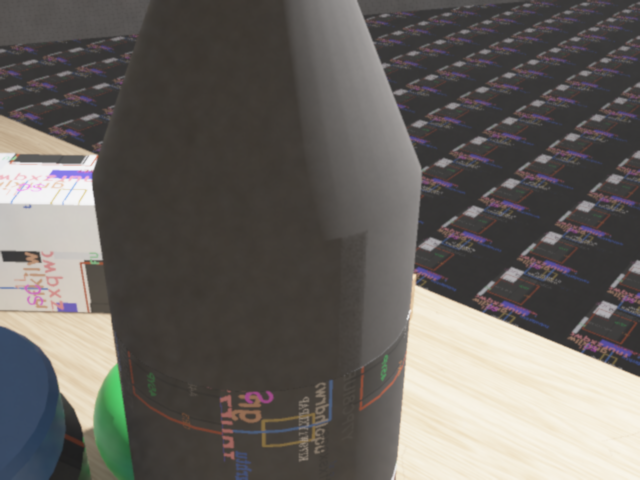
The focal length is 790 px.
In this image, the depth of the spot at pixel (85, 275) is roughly 436 mm.
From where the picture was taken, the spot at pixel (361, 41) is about 160 mm away.
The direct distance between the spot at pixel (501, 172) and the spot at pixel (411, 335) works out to 1690 mm.
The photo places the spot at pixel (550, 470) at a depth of 352 mm.
